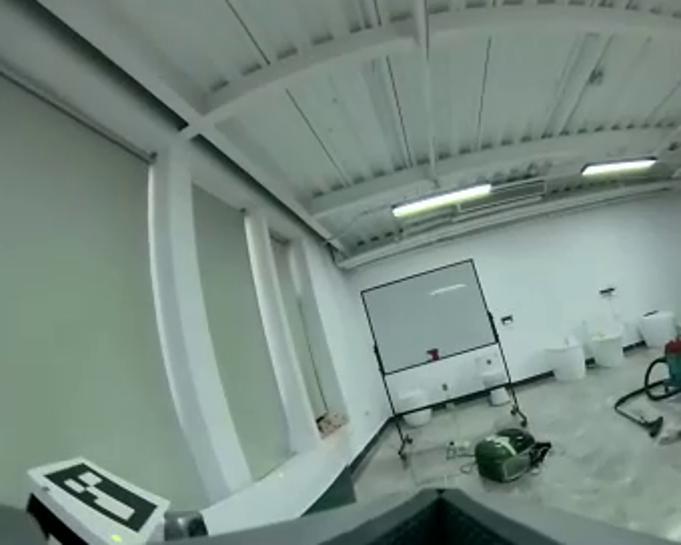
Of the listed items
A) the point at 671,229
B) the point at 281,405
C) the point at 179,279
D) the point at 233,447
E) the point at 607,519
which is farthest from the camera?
the point at 671,229

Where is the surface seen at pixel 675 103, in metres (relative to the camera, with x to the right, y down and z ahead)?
(3.613, -2.345, 2.041)

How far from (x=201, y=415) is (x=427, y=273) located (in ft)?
7.854

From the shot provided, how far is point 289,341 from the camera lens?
269.7cm

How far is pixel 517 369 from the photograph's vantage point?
3802mm

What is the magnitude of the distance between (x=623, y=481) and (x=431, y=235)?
3908 millimetres

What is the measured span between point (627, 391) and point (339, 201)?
12.251ft

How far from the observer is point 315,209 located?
11.943ft

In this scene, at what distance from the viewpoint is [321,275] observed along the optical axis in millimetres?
3968

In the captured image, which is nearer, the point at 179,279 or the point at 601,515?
the point at 601,515

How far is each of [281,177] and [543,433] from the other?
3.430 meters

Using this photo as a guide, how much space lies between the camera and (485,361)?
3.796m

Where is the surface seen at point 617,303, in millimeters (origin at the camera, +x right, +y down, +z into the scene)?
(4297, 301, 3455)

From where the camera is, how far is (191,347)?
5.462 feet

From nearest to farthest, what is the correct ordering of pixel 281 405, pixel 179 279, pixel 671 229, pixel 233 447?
1. pixel 233 447
2. pixel 179 279
3. pixel 281 405
4. pixel 671 229

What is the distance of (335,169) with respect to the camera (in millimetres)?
3243

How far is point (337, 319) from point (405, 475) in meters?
2.187

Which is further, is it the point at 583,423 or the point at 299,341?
the point at 299,341

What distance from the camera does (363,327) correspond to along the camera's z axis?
4.621 metres

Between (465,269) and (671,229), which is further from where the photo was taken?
(671,229)

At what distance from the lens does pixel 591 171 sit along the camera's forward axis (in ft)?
9.690

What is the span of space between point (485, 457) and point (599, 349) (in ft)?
10.142

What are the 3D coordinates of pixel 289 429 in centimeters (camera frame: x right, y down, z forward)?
(-49.4, 130.3, 243.2)
